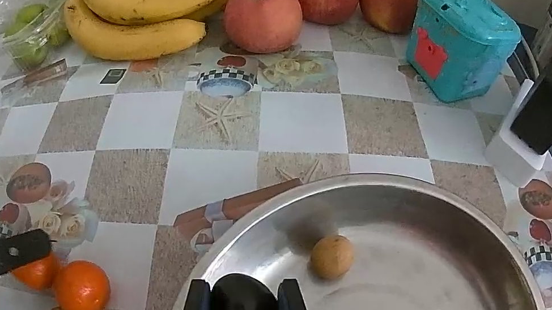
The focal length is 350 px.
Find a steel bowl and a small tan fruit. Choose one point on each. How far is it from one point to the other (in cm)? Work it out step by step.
Steel bowl: at (428, 252), depth ≈ 20.0 cm
Small tan fruit: at (334, 252), depth ≈ 19.1 cm
Offset in the image plane ≈ 6.9 cm
Depth offset = 20.0 - 19.1 = 0.9 cm
Total distance = √(offset in the image plane² + depth offset²) = √(6.9² + 0.9²) = 7.0 cm
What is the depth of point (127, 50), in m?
0.297
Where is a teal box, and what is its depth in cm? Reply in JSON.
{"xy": [463, 38], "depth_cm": 20.1}
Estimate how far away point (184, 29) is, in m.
0.289
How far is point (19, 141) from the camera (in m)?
0.283
